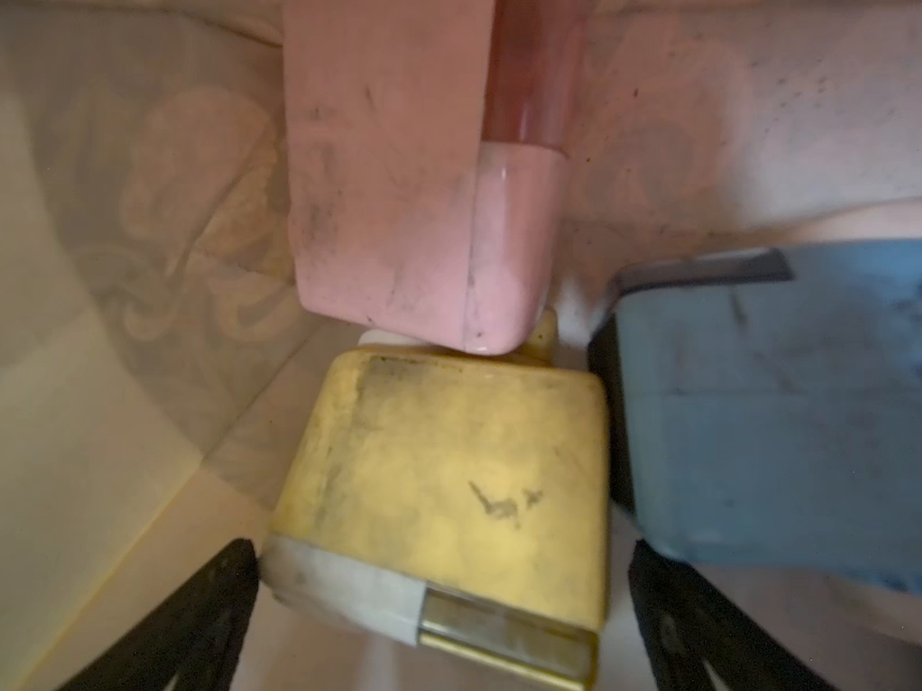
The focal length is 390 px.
Input: Up or down, going by the wrist camera, to point the end effector at the yellow sharpener?
Output: up
